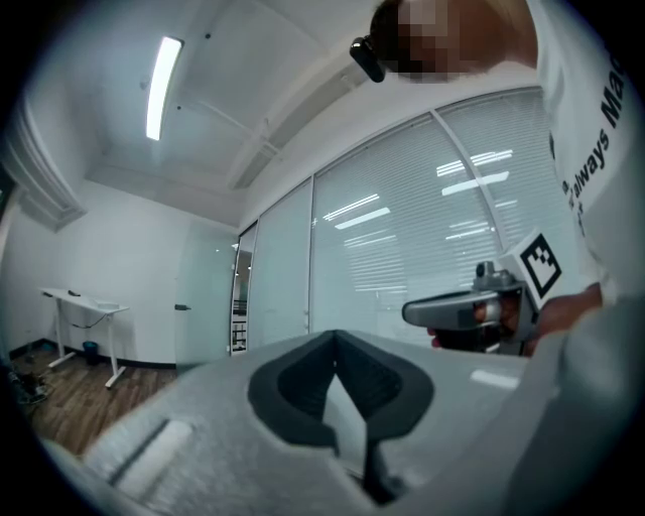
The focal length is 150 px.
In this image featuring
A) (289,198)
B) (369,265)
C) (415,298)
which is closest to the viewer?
(415,298)

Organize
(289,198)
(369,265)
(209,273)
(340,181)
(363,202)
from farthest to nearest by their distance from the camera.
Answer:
1. (209,273)
2. (289,198)
3. (340,181)
4. (363,202)
5. (369,265)

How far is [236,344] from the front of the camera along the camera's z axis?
238.9 cm

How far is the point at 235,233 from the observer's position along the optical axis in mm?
2591

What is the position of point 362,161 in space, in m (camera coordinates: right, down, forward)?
(0.257, -0.715, 1.036)

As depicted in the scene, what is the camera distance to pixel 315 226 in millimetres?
1203

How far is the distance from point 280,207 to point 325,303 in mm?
1249

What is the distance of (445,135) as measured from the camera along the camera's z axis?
641 mm

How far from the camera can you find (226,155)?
2111 millimetres

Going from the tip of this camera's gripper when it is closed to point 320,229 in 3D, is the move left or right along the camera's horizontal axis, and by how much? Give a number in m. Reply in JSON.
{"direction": "left", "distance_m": 0.064}

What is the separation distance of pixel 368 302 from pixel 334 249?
42.2 centimetres

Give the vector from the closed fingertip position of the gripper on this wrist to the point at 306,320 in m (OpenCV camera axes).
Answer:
(-0.159, 0.408, 0.915)

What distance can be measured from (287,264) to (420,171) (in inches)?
47.64

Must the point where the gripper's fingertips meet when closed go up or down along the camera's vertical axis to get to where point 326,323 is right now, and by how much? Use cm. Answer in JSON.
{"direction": "down", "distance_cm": 38.5}

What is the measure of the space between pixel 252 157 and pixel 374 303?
2.724 metres

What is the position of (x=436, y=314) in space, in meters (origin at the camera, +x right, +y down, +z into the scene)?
(0.116, 0.063, 0.138)

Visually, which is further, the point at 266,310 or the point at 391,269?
the point at 266,310

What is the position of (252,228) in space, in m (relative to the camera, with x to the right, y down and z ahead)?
(-1.256, -0.460, 2.357)

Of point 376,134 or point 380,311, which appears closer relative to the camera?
point 380,311

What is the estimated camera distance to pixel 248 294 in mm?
1770

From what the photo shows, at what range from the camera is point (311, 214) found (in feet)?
4.102

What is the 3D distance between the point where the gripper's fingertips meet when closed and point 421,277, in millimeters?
701

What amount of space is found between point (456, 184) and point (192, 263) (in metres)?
3.110

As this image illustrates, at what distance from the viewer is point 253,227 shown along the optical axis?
2.318 metres

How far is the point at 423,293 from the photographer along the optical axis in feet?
2.080

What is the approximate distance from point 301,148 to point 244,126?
76.1 cm

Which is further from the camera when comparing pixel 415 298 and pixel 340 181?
pixel 340 181
